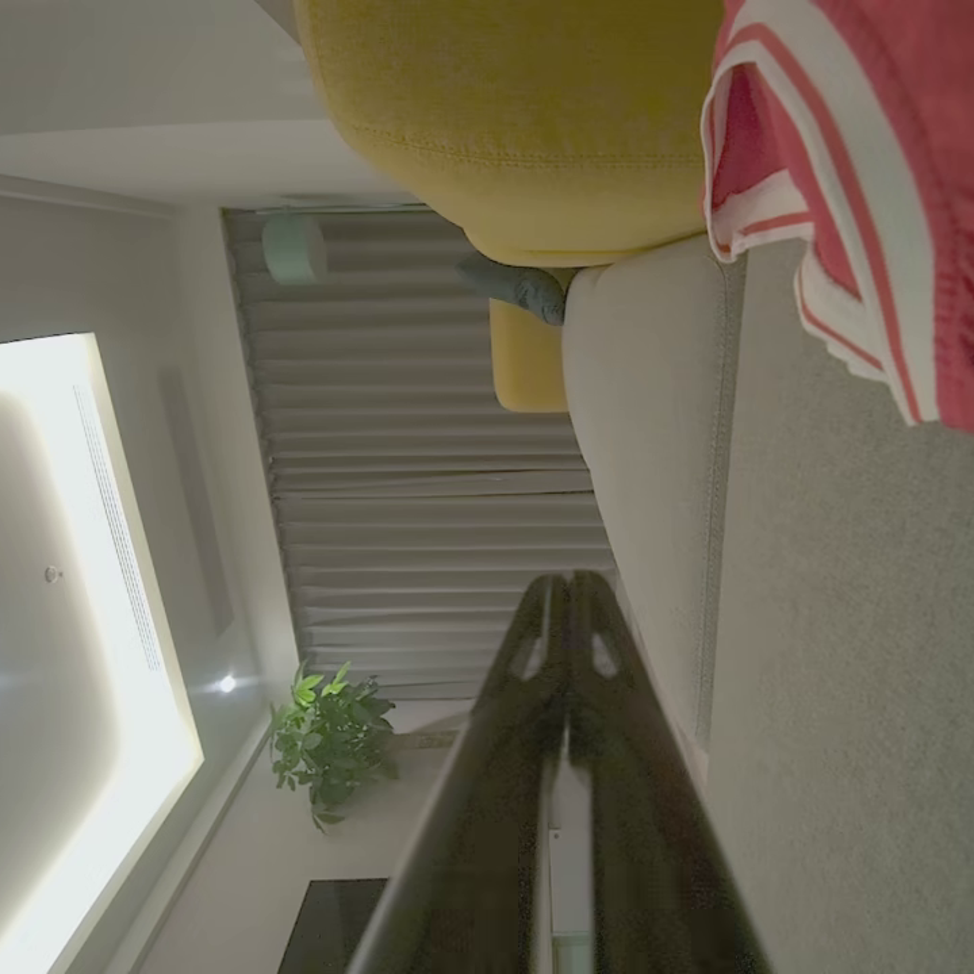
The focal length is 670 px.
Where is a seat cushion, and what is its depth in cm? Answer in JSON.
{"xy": [654, 387], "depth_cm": 75.5}
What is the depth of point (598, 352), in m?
1.33
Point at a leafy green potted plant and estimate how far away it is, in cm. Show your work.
Pixel: (329, 728)
Endpoints: (329, 682), (338, 819)
Size in the image = sqrt((338 - 329)^2 + (819 - 682)^2) = 137 px
Actual size ≈ 73.7 cm
Distance from the camera = focal length * actual size / size in the image = 670 * 73.7 / 137 = 360.4 cm
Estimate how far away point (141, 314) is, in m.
3.17
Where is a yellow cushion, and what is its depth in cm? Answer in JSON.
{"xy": [516, 103], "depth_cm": 46.0}
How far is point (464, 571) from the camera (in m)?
4.14
